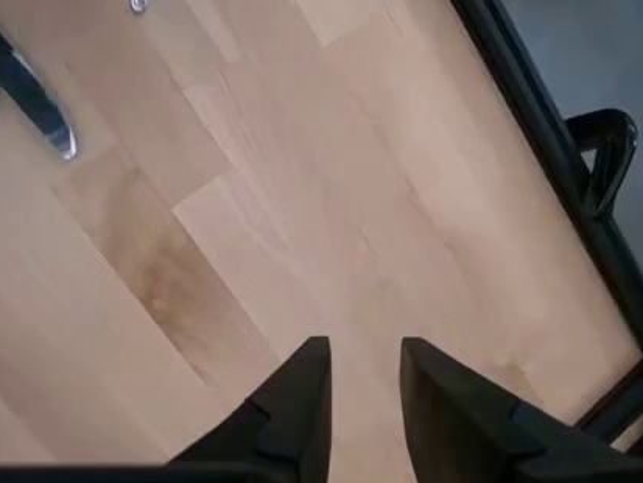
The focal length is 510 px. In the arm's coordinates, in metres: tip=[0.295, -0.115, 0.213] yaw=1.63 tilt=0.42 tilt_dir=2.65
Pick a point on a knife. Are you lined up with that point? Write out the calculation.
Knife: at (16, 78)
Where the gripper would land: (252, 306)
Error right in the picture ≈ -0.135 m
Error up in the picture ≈ 0.129 m
Picture right, in the arm's axes = (cos(yaw), sin(yaw)) = (cos(1.63), sin(1.63)) = (-0.059, 0.998)
Picture up, in the arm's axes = (-sin(yaw), cos(yaw)) = (-0.998, -0.059)
Move = error right × picture right + error up × picture up = -0.135 × (-0.059, 0.998) + 0.129 × (-0.998, -0.059) = (-0.121, -0.142) m
Target = tip + move = (0.295, -0.115) + (-0.121, -0.142) = (0.174, -0.257) m
Length of the move = √((-0.121)² + (-0.142)²) = 0.187 m
Lined up (within 0.02 m)? 0.187 ≥ 0.02, so no
